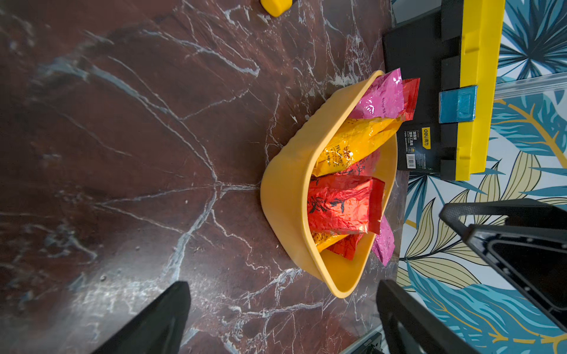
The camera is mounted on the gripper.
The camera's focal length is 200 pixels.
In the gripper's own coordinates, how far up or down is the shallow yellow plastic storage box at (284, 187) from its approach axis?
Move 0.4 inches up.
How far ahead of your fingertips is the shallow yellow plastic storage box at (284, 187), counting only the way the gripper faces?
3.0 inches ahead.
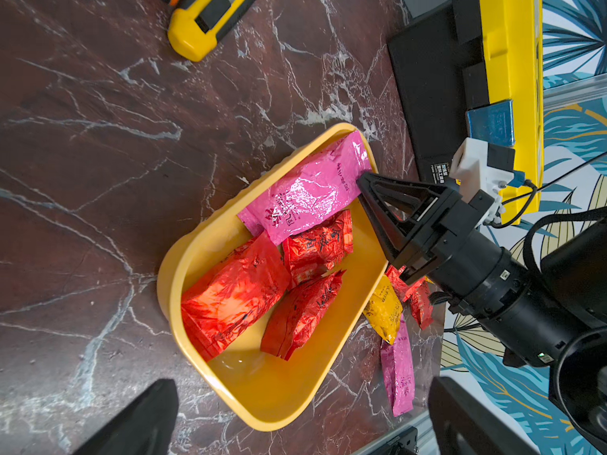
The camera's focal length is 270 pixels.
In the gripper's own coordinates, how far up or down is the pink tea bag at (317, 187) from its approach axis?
Move 0.5 inches up.
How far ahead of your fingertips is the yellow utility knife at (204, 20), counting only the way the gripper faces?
7.3 inches ahead.
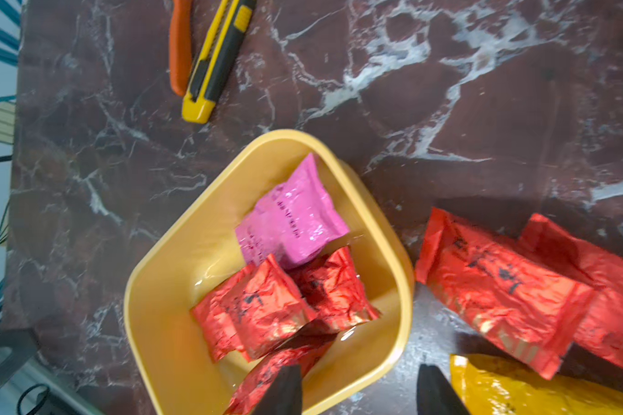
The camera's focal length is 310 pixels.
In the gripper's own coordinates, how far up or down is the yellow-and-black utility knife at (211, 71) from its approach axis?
Move 2.5 inches up.
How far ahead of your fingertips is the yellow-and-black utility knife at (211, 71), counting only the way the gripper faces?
9.8 inches ahead.
